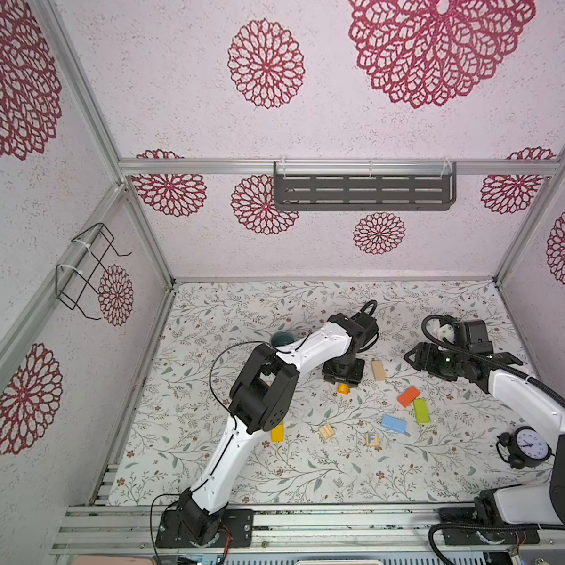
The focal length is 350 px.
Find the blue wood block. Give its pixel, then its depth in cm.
(389, 422), 90.4 cm
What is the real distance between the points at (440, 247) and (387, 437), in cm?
65.7
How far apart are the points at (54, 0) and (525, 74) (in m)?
1.007
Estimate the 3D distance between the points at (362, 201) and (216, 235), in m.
0.493
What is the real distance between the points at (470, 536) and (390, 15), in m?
1.095
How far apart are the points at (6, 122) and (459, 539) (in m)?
1.189
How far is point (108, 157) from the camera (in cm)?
90.2
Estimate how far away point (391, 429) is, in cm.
89.1
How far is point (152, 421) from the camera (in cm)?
91.2
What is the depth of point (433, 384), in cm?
98.4
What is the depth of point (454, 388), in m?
0.975
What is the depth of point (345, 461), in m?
0.849
